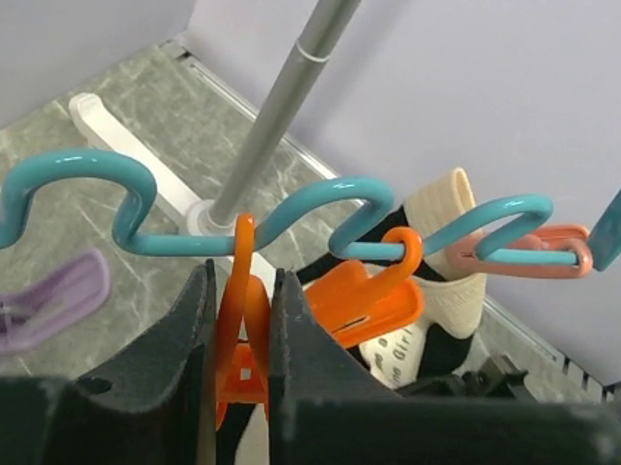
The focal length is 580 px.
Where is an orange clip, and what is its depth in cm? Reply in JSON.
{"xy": [358, 305], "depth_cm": 15.8}
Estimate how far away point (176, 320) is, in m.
0.104
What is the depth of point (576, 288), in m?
0.670
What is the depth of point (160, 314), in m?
0.496
